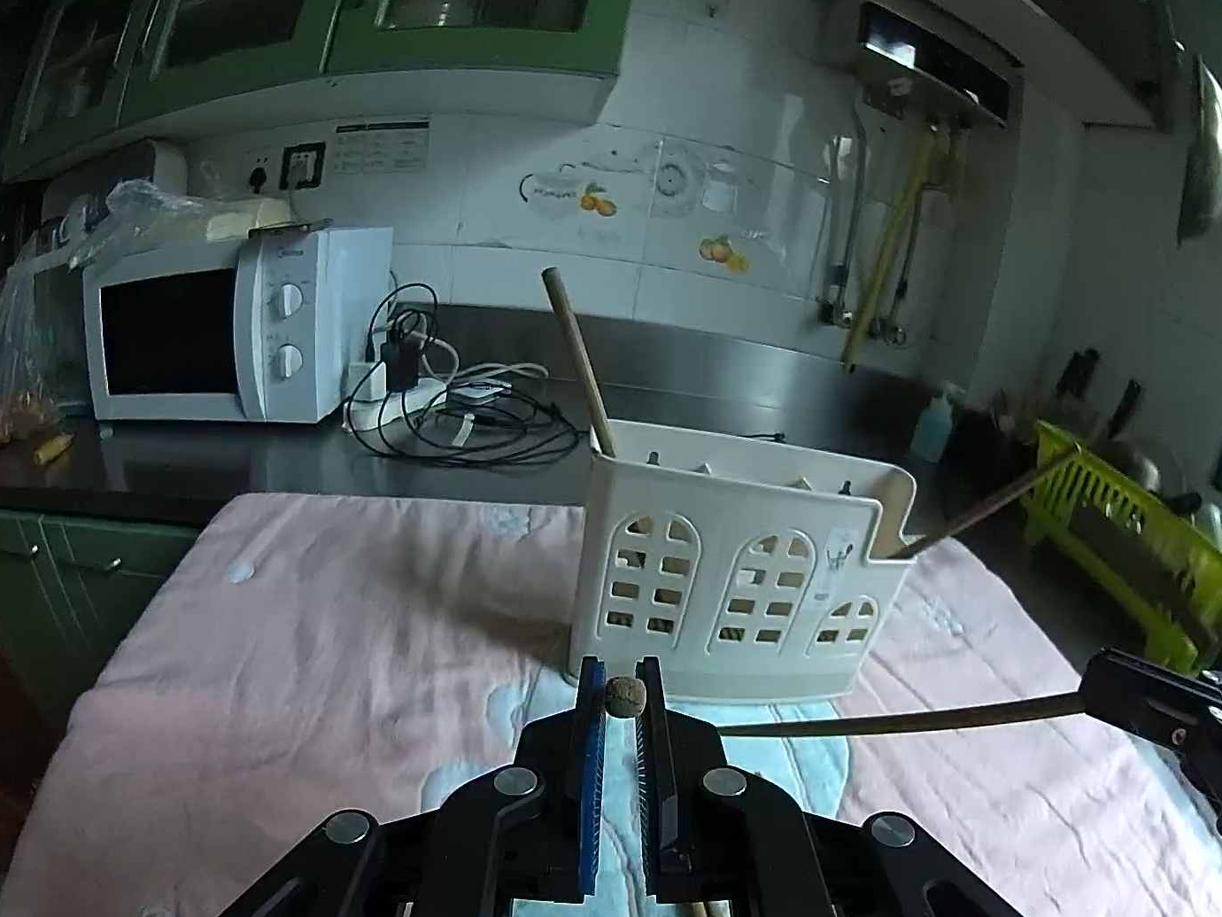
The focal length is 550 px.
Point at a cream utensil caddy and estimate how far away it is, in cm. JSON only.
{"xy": [742, 575], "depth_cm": 27.5}
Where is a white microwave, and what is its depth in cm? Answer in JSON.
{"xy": [202, 335], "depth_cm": 49.9}
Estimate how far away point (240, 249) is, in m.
0.452
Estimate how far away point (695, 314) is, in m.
0.943
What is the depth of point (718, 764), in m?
0.085
